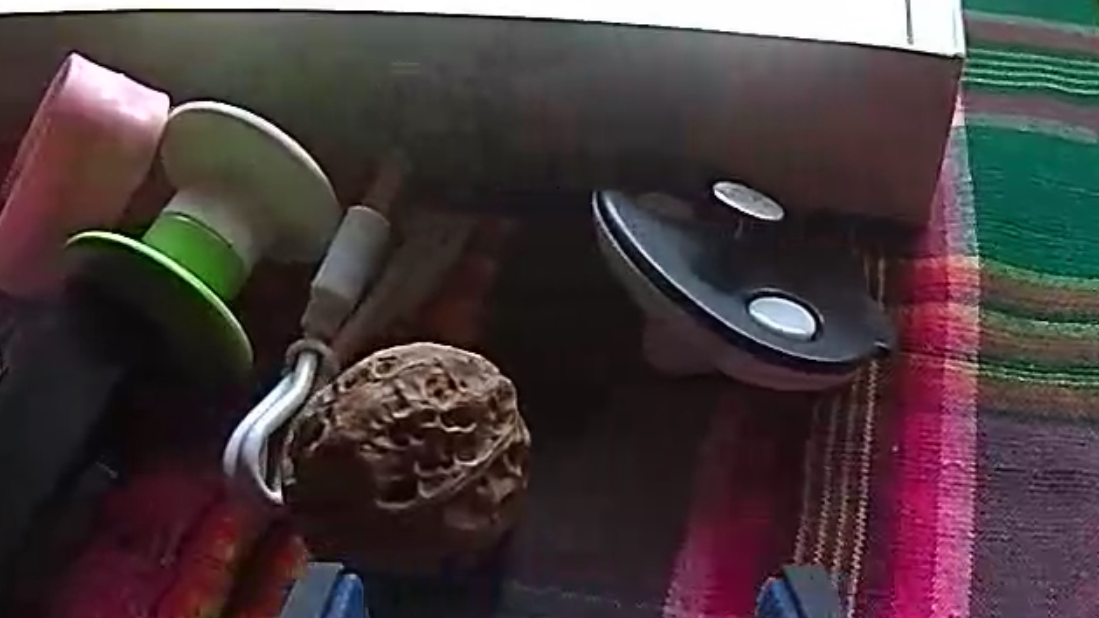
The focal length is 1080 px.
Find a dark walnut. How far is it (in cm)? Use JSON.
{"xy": [407, 466], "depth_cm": 12.5}
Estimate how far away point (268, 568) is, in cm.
14.2
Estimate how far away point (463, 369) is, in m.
0.133
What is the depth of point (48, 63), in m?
0.185
